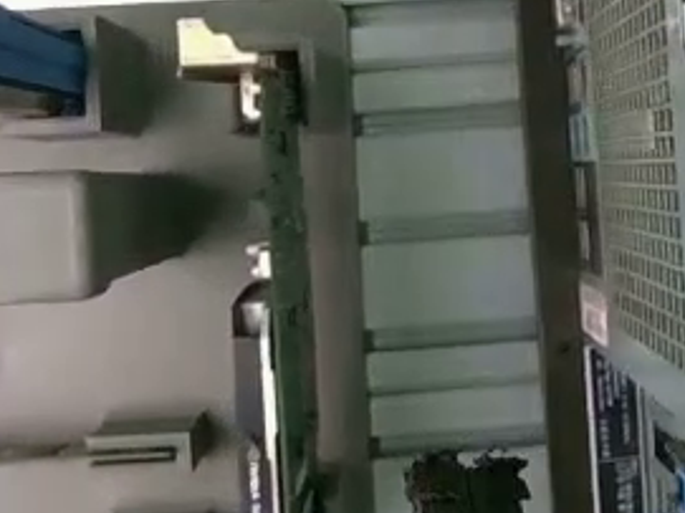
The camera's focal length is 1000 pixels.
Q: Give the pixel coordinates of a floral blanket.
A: I don't see any floral blanket in this image.
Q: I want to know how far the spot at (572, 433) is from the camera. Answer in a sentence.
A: The spot at (572, 433) has a depth from the camera of 353 millimetres.
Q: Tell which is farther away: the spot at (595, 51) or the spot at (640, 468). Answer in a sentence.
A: Of the two, the spot at (595, 51) and the spot at (640, 468), the farther is the spot at (640, 468).
